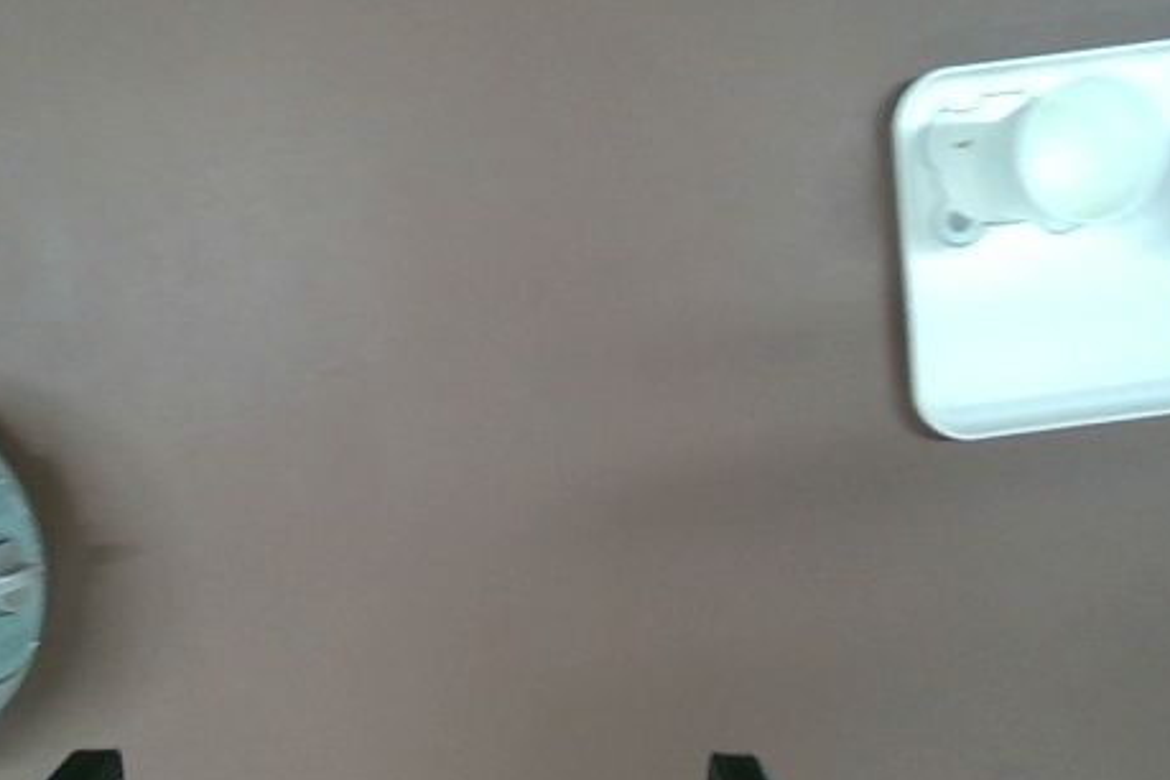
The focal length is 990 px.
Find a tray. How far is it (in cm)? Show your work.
Position in the image: (1082, 360)
Edges: (1077, 52), (1122, 419)
Apparent size = sqrt((1122 - 1077)**2 + (419 - 52)**2) = 370 px
Physical size ~ 22.2 cm
Distance = focal length * physical size / apparent size = 990 * 22.2 / 370 = 59.4 cm
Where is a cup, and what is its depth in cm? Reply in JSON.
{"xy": [1082, 151], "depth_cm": 51.5}
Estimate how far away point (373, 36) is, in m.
0.581
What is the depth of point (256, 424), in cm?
61.0
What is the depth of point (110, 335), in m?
0.603
